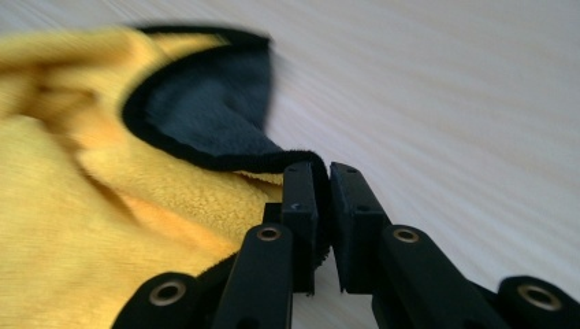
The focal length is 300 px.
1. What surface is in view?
A pale, wood-grained surface
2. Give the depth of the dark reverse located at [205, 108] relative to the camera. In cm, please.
16.3
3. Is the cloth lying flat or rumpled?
The cloth is rumpled, with part of it folded over.
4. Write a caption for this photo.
A black robotic gripper at the dark edge of a yellow cloth.
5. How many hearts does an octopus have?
Three hearts
